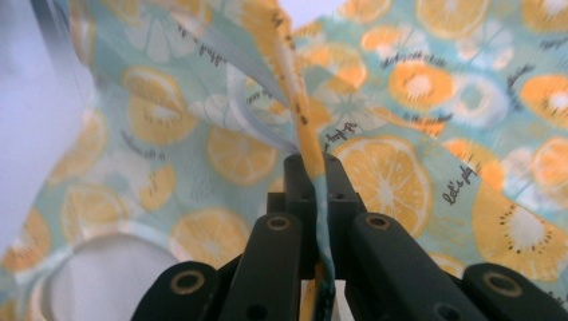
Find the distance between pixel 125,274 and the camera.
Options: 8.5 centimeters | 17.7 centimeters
17.7 centimeters
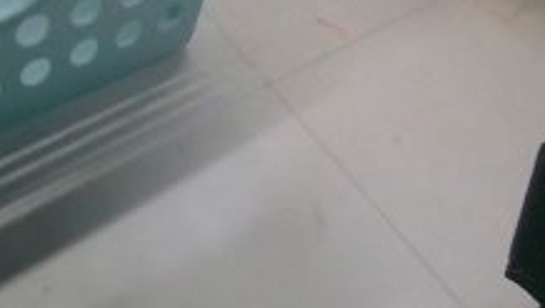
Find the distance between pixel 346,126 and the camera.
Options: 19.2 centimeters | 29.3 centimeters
19.2 centimeters
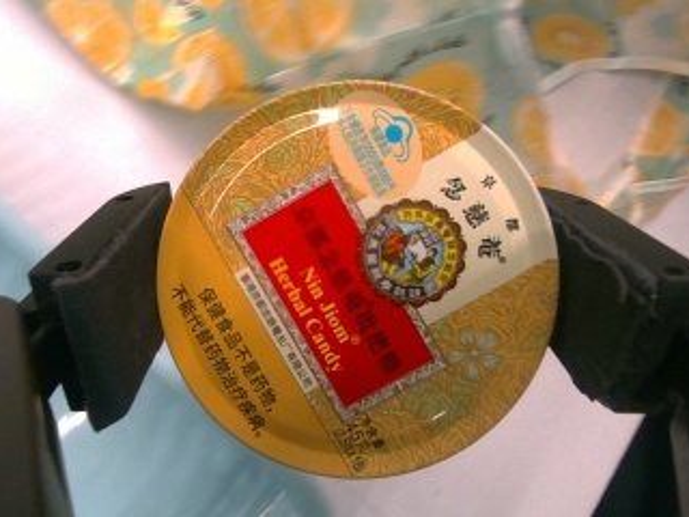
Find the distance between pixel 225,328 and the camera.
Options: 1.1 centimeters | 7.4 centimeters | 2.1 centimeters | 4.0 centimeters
7.4 centimeters
